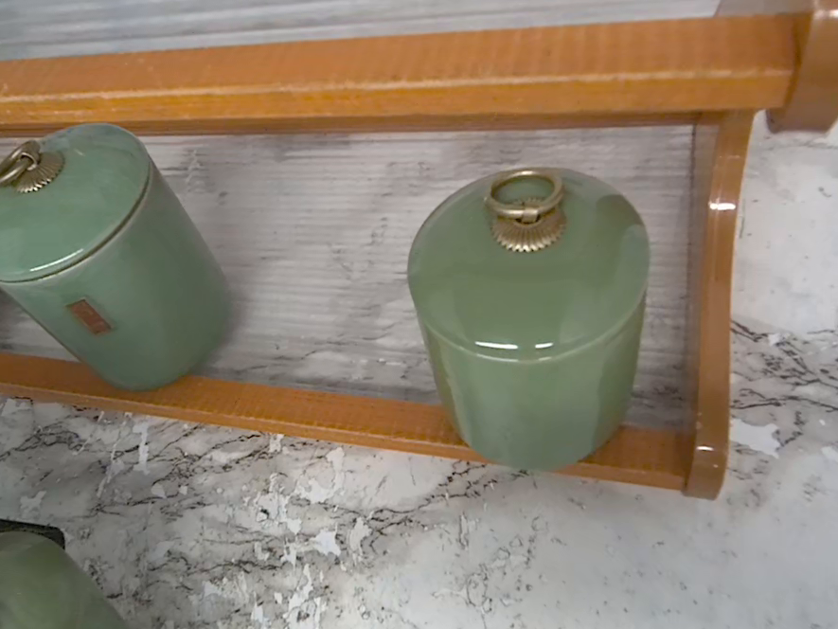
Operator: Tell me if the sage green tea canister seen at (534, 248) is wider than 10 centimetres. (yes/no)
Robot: No.
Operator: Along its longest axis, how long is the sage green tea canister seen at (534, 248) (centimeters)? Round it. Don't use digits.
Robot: Ten centimetres.
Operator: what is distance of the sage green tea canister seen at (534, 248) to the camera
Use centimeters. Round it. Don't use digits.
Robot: Nineteen centimetres.
